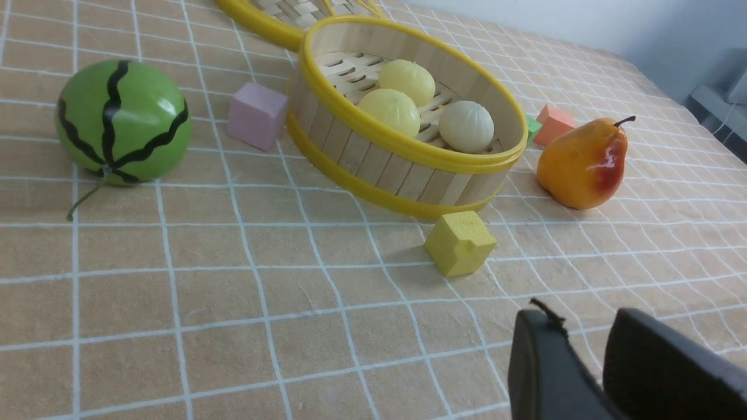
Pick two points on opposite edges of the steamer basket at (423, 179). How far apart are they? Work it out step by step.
Physical size: about 19.5 cm
Edge pixels: (298, 68), (507, 173)
Size in pixels = sqrt((507 - 298)^2 + (173 - 68)^2) = 234 px
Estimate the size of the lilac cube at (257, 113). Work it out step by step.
Physical size: about 4.7 cm
Edge pixels: (245, 142), (268, 88)
Size in pixels = sqrt((268 - 245)^2 + (142 - 88)^2) = 59 px
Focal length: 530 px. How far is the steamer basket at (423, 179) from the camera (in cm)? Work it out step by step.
Depth = focal length * physical size / size in pixels = 530 * 19.5 / 234 = 44.2 cm
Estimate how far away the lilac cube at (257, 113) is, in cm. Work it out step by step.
Depth = focal length * physical size / size in pixels = 530 * 4.7 / 59 = 42.2 cm
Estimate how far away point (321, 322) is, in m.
0.327
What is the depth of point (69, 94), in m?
0.301
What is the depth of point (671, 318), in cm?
47.3
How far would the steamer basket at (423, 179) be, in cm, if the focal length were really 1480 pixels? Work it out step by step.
Depth = focal length * physical size / size in pixels = 1480 * 19.5 / 234 = 123.3 cm
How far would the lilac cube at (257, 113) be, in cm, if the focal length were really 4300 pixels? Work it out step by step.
Depth = focal length * physical size / size in pixels = 4300 * 4.7 / 59 = 342.5 cm
